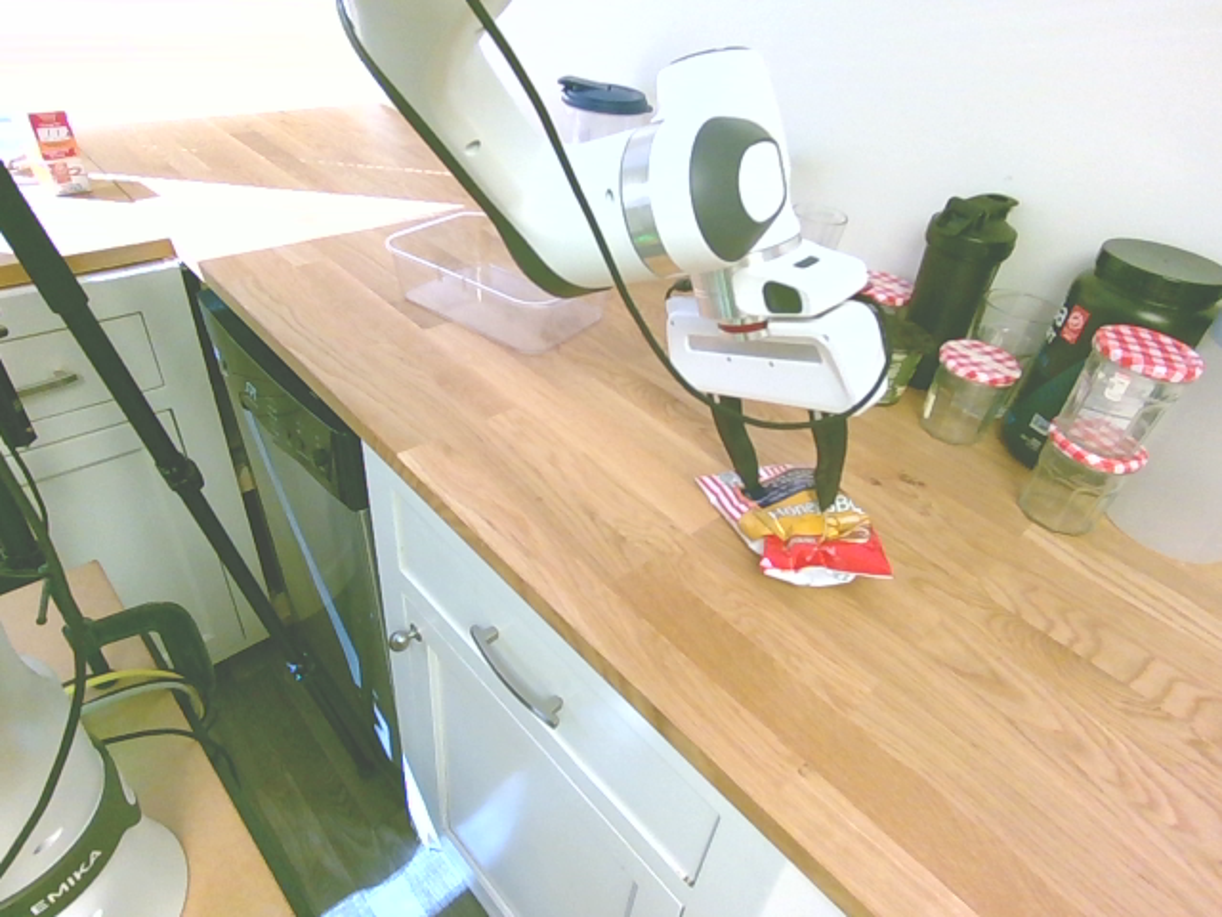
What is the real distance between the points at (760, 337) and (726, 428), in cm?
11.3
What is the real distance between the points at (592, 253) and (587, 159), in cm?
5.7
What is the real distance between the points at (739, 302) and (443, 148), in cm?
22.9
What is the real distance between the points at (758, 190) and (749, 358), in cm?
16.0
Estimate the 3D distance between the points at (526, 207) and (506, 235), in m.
0.03
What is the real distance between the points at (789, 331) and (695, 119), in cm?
16.2
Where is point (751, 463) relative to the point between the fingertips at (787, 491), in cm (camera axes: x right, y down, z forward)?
-2.7, -2.5, 2.4
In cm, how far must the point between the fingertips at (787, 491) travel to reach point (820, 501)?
4.7
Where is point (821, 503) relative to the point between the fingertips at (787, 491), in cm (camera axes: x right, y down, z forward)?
1.8, 0.7, -4.4
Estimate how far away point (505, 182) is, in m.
0.45
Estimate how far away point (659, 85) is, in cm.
50.6
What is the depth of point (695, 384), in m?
0.65
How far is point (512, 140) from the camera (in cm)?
45.0
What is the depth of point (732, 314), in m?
0.55
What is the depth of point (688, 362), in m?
0.65
